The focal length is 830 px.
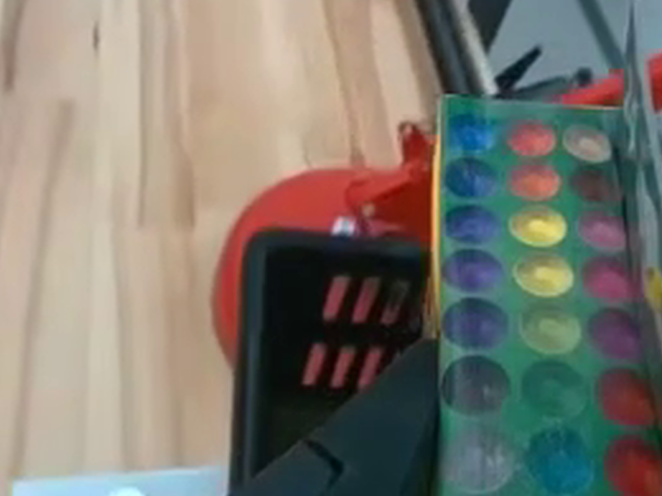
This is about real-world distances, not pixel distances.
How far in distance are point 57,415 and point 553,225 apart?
0.938ft

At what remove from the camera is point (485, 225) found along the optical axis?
0.323 feet

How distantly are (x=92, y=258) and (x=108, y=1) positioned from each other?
18.2cm

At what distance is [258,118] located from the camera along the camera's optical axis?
46.7 cm

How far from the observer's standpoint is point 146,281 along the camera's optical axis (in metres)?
0.389

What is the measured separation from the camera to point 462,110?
11.2cm

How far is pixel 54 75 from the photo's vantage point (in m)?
0.452

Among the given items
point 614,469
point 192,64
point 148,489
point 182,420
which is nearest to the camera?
point 614,469

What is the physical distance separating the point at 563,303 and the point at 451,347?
0.046 feet

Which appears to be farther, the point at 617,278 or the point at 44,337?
the point at 44,337

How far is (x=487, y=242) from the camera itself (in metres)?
0.096

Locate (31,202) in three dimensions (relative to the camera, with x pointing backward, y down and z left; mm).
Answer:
(-401, -21, 132)

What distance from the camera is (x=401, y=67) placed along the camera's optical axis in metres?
0.525

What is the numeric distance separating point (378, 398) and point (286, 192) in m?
0.325

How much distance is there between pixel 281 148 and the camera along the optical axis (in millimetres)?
458

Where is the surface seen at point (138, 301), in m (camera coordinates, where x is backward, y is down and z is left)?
(-0.381, 0.023, 0.081)

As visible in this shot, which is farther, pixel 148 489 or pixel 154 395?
pixel 154 395
